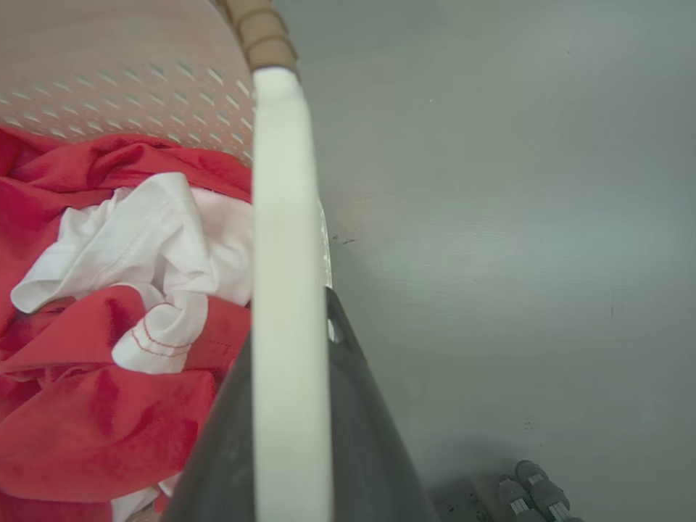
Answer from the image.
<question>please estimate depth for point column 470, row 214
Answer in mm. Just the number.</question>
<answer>333</answer>
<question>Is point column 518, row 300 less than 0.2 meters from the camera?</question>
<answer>No</answer>
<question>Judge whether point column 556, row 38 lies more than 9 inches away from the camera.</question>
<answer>Yes</answer>
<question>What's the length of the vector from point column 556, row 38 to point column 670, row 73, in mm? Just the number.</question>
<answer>95</answer>
